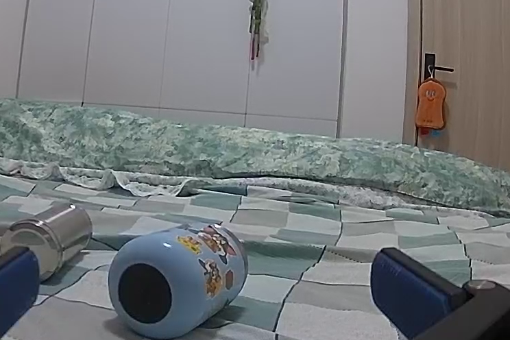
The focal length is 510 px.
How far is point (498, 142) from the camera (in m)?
2.067
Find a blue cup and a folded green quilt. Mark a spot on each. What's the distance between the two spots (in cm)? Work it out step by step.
Blue cup: at (177, 280), depth ≈ 34.0 cm
Folded green quilt: at (206, 150), depth ≈ 121.8 cm
Difference in the image plane ≈ 5.6 cm
Depth difference = 121.8 - 34.0 = 87.8 cm
Total distance = sqrt(difference in the image plane^2 + depth difference^2) = sqrt(5.6^2 + 87.8^2) = 88.0 cm
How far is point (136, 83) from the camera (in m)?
2.497
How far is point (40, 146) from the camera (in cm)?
131.1
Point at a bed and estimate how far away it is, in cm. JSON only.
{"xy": [343, 314], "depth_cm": 41.6}
